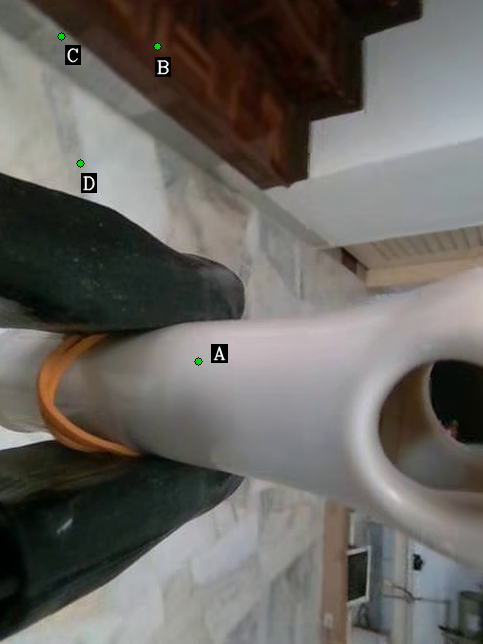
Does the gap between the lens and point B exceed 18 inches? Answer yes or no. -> yes
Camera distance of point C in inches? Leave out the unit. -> 35.9
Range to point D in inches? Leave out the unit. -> 40.1
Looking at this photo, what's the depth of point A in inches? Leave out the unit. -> 2.5
